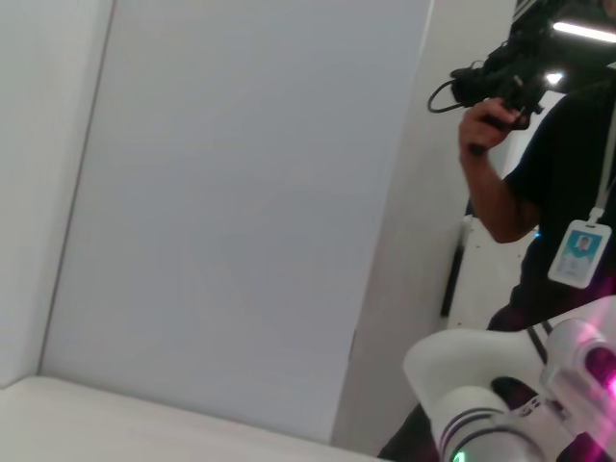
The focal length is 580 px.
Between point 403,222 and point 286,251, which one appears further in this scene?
point 403,222

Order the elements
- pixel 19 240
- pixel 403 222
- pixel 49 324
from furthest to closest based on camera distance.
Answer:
pixel 403 222 > pixel 49 324 > pixel 19 240

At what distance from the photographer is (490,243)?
1.571 meters

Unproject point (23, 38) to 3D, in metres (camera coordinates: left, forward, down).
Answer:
(0.269, 0.573, -0.189)

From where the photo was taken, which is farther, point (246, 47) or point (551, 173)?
point (551, 173)

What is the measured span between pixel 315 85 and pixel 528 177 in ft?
1.687

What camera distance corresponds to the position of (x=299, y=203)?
745 millimetres

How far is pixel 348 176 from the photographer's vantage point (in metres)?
0.740

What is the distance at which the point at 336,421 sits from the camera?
2.522 feet

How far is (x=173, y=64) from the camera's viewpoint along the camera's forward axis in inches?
29.11

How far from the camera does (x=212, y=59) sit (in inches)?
28.97

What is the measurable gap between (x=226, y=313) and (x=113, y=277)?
155mm

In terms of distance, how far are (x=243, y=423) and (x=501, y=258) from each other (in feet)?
3.351

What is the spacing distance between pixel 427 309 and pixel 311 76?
981 millimetres

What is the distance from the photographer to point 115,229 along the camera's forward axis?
76.0 centimetres

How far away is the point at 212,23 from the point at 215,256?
291 mm

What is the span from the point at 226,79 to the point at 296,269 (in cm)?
25.5

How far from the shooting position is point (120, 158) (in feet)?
2.468

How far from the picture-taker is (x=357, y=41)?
726 mm

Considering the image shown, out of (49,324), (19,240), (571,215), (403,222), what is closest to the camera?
(19,240)

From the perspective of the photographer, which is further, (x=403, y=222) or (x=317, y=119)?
(x=403, y=222)

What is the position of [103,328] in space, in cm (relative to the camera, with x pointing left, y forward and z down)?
(25.8, 77.0, 12.4)

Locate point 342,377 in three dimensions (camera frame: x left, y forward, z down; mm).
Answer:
(-53, 759, 186)
